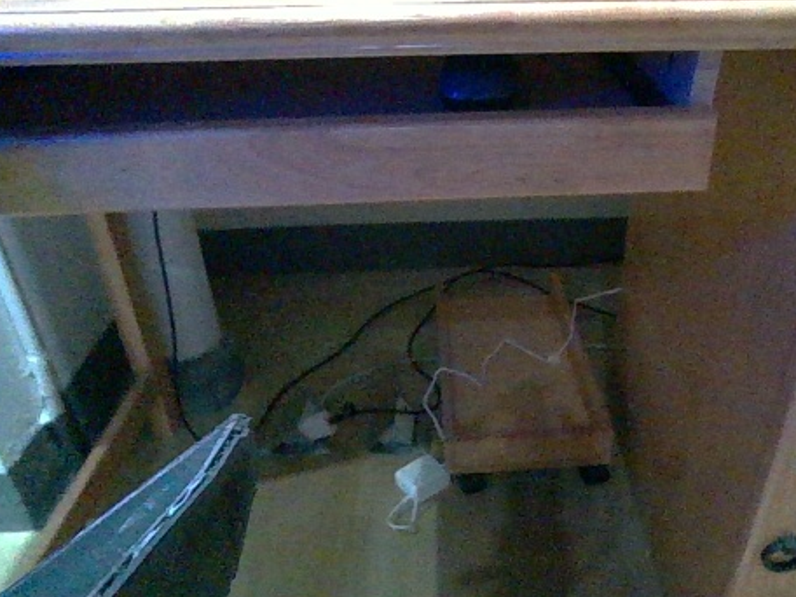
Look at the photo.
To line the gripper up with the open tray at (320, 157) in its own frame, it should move 10 centimetres to the left and 7 centimetres down.
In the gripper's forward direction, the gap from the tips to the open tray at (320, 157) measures 31 centimetres.
